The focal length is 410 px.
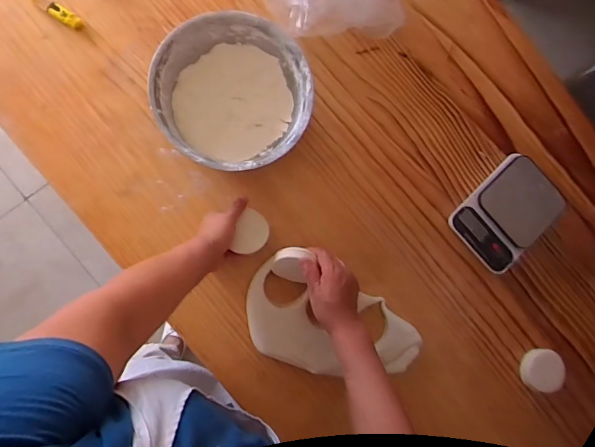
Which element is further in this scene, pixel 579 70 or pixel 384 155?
pixel 579 70

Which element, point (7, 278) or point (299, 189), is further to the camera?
point (7, 278)

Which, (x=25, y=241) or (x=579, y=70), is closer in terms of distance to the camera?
(x=25, y=241)

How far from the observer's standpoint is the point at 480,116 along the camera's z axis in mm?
752

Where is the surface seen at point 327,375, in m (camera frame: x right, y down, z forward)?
(0.047, 0.239, 0.647)

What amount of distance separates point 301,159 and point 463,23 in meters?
0.432

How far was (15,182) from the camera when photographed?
140.2 cm

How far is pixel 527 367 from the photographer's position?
0.665 m

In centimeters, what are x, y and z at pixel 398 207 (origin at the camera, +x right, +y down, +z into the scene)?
(17.7, -2.7, 71.9)

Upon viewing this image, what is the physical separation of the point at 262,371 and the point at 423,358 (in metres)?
0.258

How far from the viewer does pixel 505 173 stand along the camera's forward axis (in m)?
0.715

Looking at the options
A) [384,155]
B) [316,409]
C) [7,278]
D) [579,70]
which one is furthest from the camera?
[579,70]

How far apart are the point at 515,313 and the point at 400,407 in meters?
0.316

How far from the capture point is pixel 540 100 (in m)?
0.766

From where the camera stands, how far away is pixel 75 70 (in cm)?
67.2

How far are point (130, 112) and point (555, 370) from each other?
805mm

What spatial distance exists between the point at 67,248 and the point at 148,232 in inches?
33.60

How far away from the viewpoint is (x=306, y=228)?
69.0 centimetres

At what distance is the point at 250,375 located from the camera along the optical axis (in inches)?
25.67

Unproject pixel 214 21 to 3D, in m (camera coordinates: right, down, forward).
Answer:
(-0.127, -0.310, 0.632)

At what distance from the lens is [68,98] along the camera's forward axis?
66.7cm

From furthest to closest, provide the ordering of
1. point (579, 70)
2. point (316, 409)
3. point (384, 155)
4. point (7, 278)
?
point (579, 70) > point (7, 278) > point (384, 155) > point (316, 409)

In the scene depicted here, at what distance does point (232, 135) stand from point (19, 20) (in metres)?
0.381
